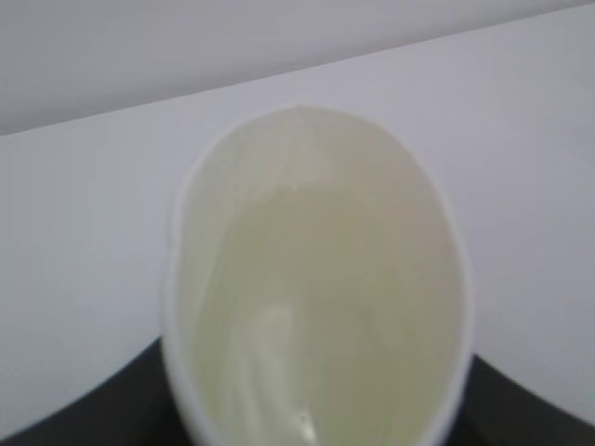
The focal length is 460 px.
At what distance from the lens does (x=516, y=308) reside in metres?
0.20

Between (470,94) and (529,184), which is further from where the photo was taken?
(470,94)

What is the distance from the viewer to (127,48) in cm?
34.8

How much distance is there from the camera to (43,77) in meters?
0.33

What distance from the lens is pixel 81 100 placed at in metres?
0.36

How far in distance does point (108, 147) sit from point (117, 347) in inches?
6.78

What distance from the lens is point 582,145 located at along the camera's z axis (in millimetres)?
313

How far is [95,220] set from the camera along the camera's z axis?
255 millimetres

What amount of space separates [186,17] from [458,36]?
0.966ft

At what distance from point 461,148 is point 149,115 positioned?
0.764ft

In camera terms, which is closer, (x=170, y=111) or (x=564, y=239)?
(x=564, y=239)

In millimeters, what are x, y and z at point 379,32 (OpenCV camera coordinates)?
(81, -174, 454)

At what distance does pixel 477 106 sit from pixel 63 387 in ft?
1.09

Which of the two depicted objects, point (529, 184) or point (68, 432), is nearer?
point (68, 432)

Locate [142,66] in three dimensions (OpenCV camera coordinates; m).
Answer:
(-0.122, -0.111, 0.362)

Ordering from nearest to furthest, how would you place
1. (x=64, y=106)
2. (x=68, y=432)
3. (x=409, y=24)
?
(x=68, y=432) → (x=64, y=106) → (x=409, y=24)

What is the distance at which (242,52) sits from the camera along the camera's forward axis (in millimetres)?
395

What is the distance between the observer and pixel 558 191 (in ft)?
0.89

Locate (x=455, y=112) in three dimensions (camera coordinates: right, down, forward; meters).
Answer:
(0.122, -0.073, 0.355)

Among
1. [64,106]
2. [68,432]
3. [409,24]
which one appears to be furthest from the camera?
[409,24]

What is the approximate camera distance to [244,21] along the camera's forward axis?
37.8cm

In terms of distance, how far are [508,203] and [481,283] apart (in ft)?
0.23

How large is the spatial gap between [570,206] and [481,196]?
0.156 feet
